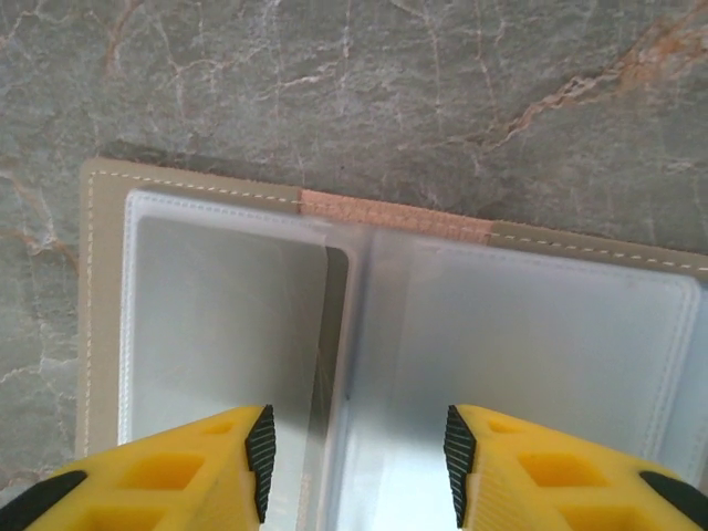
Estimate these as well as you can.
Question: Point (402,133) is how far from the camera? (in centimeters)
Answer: About 9.6 centimeters

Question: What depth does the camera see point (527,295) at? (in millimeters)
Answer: About 93 millimeters

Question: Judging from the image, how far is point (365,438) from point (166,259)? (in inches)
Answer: About 2.7 inches

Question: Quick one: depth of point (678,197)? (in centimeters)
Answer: About 8.6 centimeters

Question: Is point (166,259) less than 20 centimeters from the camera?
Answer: Yes

